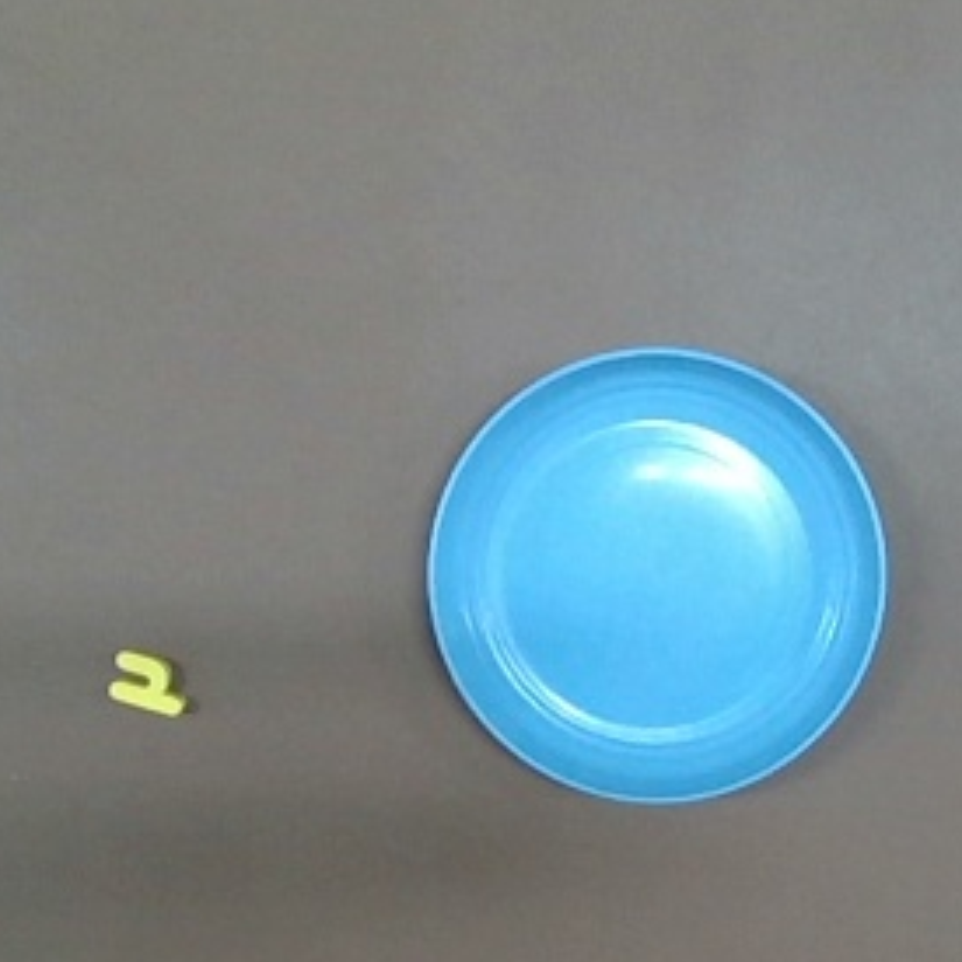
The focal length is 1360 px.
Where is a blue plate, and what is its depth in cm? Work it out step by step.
Location: (655, 575)
Edges: (425, 575), (890, 575)
Apparent size = 890 − 425 = 465 px
Real size ≈ 20.1 cm
Depth = focal length × real size / apparent size = 1360 × 20.1 / 465 = 58.8 cm
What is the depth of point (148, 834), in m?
0.630
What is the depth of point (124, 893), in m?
0.635
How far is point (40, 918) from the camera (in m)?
0.637
